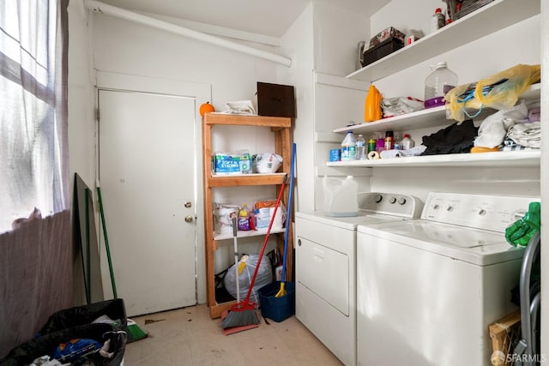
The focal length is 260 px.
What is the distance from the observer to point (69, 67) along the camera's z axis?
1.64m

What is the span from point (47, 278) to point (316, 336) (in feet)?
5.47

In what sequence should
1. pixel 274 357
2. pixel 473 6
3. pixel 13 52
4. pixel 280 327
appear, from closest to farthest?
pixel 13 52
pixel 473 6
pixel 274 357
pixel 280 327

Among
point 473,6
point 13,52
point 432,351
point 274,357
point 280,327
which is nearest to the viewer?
point 13,52

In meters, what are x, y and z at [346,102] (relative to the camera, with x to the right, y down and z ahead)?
(0.64, -0.73, 2.38)

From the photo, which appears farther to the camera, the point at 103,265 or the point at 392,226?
the point at 103,265

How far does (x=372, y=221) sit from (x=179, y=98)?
1.98 metres

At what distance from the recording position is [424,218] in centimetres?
178

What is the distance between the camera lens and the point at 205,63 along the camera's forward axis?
2.56 meters

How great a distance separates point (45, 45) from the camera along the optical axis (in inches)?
46.4

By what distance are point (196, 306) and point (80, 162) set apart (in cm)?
159

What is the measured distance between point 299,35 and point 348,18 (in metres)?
0.45

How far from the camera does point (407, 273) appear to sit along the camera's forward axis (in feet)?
4.17

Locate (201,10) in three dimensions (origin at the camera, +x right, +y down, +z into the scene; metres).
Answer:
(-0.64, -1.51, 2.33)

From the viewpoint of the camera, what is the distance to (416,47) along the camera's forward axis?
1.78 metres

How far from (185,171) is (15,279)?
1608 millimetres

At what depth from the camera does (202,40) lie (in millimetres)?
2279

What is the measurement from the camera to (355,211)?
197 cm

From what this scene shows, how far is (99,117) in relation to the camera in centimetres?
220

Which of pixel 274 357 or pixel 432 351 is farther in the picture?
pixel 274 357

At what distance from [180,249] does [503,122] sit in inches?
97.1

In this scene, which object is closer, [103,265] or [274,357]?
[274,357]

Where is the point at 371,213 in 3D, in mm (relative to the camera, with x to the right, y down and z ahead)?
(777, 240, 2113)
